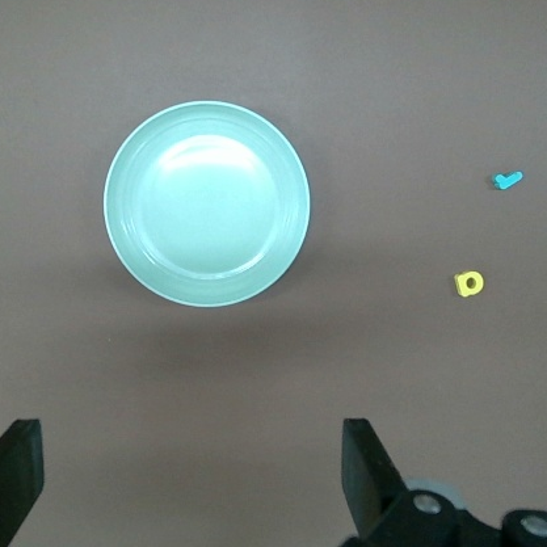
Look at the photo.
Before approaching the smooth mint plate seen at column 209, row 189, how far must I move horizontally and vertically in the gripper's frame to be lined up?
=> left 0.7 centimeters; up 8.0 centimeters
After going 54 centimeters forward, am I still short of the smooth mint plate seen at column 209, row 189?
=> no
